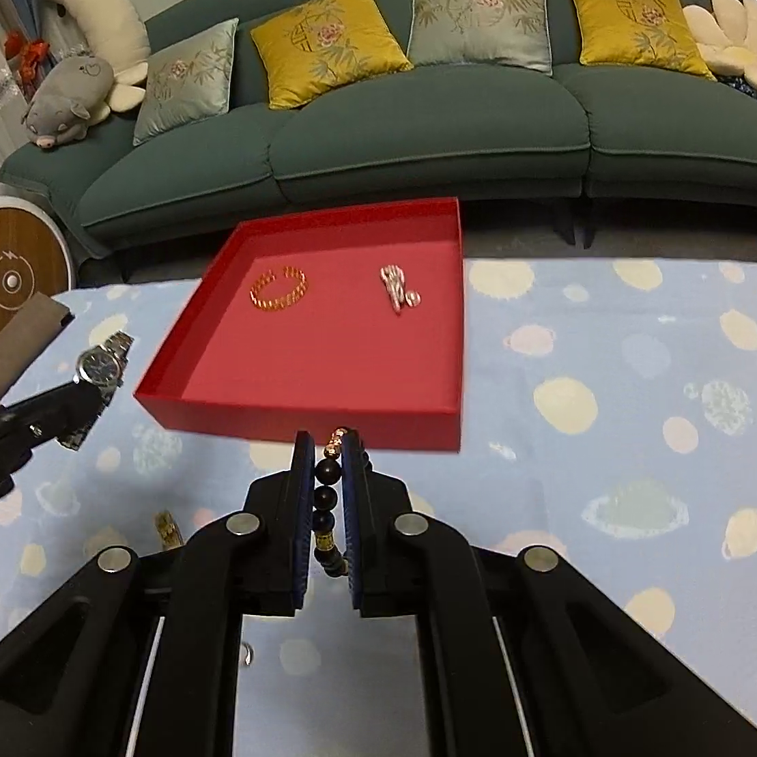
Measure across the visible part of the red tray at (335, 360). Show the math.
Actual size ≈ 24.7 cm
Opposite edges: (179, 316), (462, 325)
Apparent size = √((462 - 179)² + (325 - 316)²) = 283 px
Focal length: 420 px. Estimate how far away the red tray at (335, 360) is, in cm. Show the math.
Depth = focal length × actual size / apparent size = 420 × 24.7 / 283 = 36.7 cm
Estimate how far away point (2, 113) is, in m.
1.091
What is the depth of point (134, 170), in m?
1.072
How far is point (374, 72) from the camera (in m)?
1.000
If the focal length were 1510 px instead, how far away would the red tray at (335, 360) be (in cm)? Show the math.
Depth = focal length × actual size / apparent size = 1510 × 24.7 / 283 = 131.8 cm
